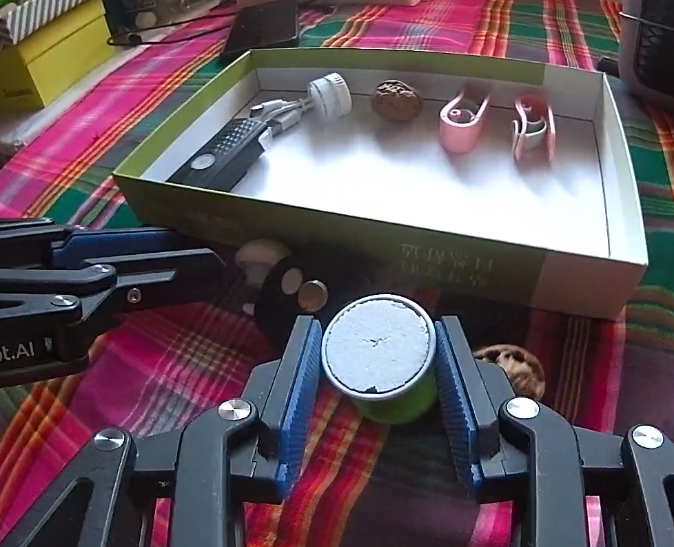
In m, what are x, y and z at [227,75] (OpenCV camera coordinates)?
(-0.076, -0.130, 0.256)

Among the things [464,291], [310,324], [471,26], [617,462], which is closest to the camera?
[617,462]

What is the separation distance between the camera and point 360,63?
249 millimetres

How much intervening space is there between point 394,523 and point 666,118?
29.1 cm

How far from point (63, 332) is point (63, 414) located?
9.6cm

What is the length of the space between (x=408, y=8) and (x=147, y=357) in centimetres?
41.3

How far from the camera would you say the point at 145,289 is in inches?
4.97

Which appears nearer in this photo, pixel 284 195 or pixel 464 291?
pixel 464 291

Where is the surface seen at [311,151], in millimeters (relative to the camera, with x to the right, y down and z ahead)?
(-15, -69, 235)

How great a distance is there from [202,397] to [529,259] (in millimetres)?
129

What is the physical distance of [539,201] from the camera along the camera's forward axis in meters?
0.18

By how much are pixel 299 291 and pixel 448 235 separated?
0.06 metres

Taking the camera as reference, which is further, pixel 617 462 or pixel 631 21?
pixel 631 21

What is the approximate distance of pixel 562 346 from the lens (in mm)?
140

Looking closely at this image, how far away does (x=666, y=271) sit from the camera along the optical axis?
146mm

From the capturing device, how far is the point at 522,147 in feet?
0.64

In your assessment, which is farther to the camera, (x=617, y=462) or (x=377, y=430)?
(x=377, y=430)

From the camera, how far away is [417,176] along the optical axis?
0.21m

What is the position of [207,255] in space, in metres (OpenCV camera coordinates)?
(-0.046, -0.005, 0.146)

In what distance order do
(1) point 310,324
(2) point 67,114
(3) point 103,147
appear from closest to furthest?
(1) point 310,324
(3) point 103,147
(2) point 67,114

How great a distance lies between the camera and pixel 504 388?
0.09 m

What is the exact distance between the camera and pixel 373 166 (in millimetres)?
219

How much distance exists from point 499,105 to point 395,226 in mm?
148
